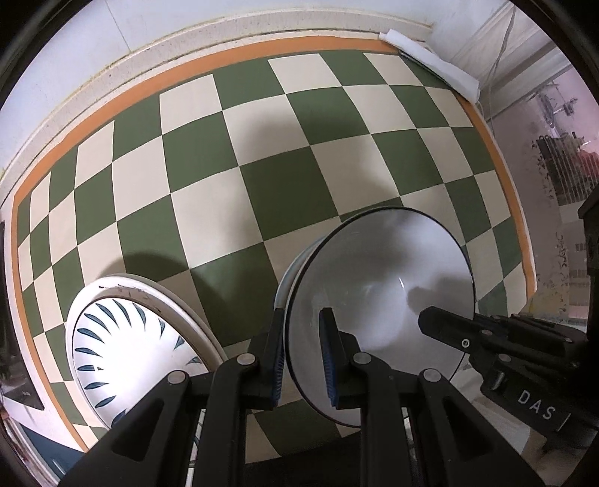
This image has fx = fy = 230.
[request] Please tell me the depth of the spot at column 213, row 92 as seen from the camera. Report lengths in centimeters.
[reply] Around 21.1 centimeters.
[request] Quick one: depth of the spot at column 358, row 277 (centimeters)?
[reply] Around 15.5 centimeters.
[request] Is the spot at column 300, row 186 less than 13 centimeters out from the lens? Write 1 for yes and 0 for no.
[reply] 0
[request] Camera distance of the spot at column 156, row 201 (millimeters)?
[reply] Around 196 millimeters.
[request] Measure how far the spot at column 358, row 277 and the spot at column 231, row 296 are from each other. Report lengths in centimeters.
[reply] Around 11.4 centimeters.
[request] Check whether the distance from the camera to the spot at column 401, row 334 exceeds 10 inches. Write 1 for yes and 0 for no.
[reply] 0
